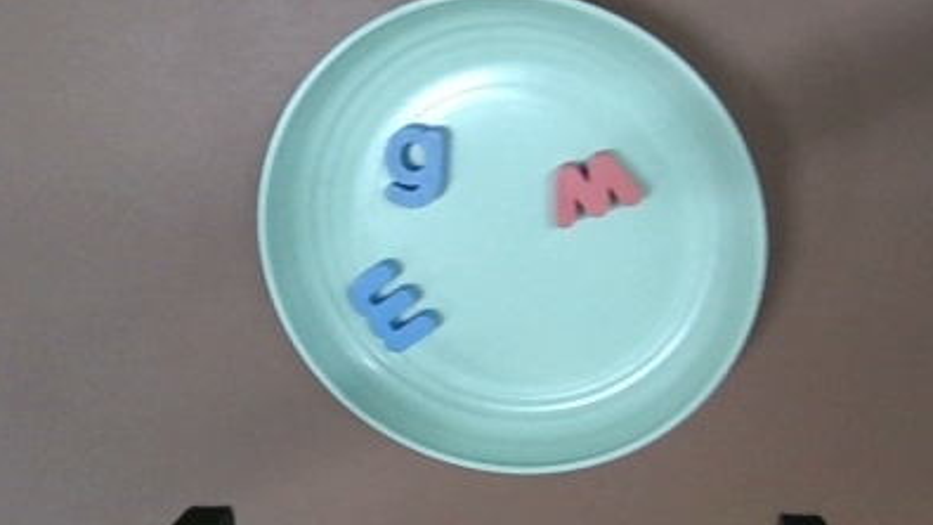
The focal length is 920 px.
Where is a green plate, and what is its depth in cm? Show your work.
Location: (582, 334)
Edges: (261, 230), (764, 230)
Span in the image = 764 - 261 = 503 px
Physical span: about 19.9 cm
Depth = focal length * physical span / span in the image = 920 * 19.9 / 503 = 36.4 cm
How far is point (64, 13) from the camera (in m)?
0.38
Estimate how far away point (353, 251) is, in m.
0.39
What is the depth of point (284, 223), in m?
0.37
